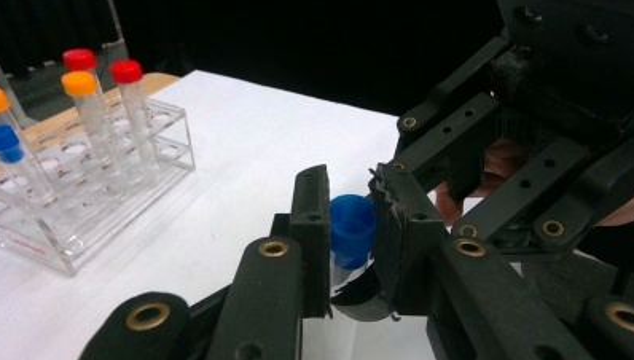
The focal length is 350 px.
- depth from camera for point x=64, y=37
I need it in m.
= 2.050
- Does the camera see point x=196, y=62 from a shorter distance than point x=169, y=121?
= No
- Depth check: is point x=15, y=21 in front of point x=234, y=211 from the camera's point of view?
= No
